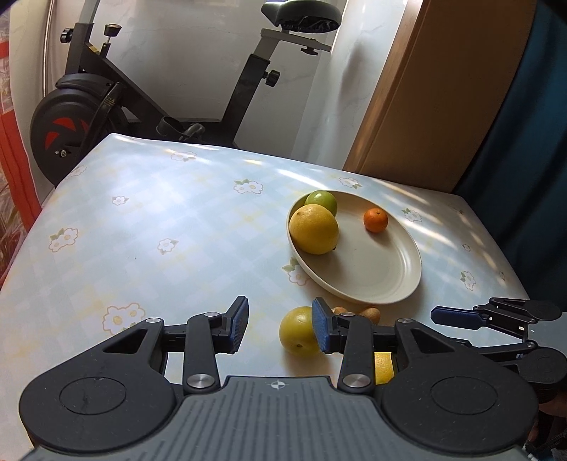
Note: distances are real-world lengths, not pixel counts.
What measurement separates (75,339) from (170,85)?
1010 mm

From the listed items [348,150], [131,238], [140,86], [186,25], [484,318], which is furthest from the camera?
[140,86]

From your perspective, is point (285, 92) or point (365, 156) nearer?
point (365, 156)

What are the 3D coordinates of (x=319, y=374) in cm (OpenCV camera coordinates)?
(3.9, 12.8, 23.0)

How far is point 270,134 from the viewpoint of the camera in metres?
1.082

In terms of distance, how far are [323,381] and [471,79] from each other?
2.091 feet

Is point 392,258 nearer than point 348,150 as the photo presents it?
Yes

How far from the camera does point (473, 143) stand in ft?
1.649

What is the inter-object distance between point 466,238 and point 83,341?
2.150ft

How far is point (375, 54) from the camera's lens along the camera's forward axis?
18.66 inches

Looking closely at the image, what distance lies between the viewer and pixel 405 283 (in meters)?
0.317

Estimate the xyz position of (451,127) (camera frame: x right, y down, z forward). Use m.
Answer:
(0.392, -0.259, 0.473)

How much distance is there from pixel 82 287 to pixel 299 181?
1.189 ft

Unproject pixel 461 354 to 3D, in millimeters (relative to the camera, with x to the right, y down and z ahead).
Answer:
(56, 35, 62)

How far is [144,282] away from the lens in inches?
9.94

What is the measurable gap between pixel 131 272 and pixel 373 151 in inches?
19.84

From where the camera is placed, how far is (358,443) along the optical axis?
4.0cm

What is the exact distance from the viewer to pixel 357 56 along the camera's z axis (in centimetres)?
56.6

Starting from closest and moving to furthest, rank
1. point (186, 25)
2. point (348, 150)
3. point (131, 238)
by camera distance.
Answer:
point (131, 238) < point (348, 150) < point (186, 25)

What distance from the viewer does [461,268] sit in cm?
39.2

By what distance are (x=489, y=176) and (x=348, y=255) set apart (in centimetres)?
55.2

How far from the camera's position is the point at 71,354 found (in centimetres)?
17.5

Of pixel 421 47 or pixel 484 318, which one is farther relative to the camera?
pixel 421 47
